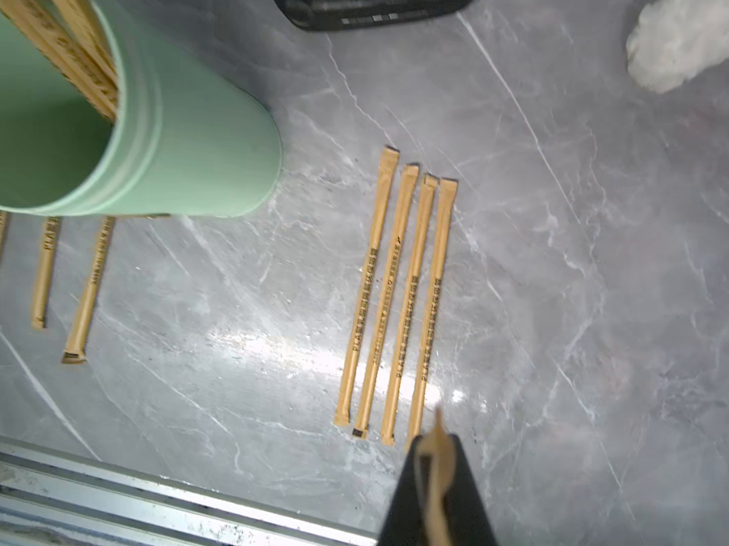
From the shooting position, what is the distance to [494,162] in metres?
0.29

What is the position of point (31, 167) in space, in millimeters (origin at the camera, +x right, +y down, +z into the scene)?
(-178, -55, 223)

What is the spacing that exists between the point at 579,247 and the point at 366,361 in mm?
218

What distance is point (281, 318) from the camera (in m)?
0.34

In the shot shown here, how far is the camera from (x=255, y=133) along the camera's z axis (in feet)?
0.90

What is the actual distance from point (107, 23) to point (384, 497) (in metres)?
0.20

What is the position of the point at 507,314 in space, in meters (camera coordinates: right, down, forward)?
(0.132, 0.035, 0.301)

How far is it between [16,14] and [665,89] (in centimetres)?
39.6

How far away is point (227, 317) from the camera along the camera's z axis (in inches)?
13.77

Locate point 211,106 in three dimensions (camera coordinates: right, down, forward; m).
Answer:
(-0.089, -0.093, 0.222)

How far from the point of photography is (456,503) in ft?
0.23

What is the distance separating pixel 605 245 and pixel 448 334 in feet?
0.53

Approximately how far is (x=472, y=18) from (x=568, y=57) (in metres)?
0.09

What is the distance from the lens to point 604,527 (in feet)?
1.01

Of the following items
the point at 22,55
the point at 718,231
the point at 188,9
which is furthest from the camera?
the point at 188,9

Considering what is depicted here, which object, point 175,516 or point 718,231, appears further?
point 175,516

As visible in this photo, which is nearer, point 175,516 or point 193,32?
point 193,32

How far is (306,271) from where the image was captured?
33.1cm

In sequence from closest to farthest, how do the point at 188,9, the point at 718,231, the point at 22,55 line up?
the point at 22,55, the point at 718,231, the point at 188,9

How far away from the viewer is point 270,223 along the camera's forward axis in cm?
33.1

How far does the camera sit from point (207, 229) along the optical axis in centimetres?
34.3

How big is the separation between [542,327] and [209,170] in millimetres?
286

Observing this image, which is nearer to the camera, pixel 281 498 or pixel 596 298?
pixel 596 298
